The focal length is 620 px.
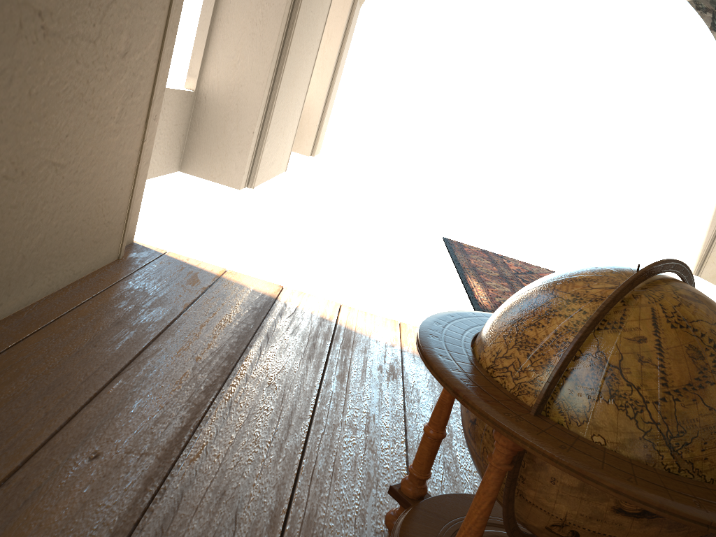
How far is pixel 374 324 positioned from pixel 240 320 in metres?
1.22

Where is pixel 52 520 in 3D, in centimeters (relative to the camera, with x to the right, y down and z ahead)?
(-103, 81, 209)

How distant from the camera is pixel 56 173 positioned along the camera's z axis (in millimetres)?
3390

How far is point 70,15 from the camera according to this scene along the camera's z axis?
306 centimetres

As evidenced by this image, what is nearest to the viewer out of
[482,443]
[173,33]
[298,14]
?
[482,443]

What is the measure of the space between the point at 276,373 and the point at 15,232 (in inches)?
62.0

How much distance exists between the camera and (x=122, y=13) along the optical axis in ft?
11.8

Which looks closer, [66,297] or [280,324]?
[66,297]

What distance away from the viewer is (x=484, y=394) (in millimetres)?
1637

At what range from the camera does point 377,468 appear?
3.02 m

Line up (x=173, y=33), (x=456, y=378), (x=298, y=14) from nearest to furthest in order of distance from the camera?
(x=456, y=378)
(x=173, y=33)
(x=298, y=14)

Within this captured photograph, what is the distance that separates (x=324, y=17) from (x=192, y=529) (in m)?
10.7

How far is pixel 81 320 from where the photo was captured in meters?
3.55

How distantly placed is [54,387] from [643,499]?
2502 millimetres

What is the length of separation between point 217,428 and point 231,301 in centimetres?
175

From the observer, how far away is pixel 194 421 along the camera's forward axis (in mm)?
2913

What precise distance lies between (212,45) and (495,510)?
7.63 metres

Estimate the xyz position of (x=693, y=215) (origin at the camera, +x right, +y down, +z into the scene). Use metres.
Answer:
(9.87, -1.93, 18.21)

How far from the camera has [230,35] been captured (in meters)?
8.37

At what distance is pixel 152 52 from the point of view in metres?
4.17

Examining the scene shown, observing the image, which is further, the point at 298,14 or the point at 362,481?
the point at 298,14

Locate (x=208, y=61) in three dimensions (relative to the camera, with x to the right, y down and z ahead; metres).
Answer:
(-2.04, -3.00, 8.47)

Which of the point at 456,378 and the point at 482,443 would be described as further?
the point at 482,443
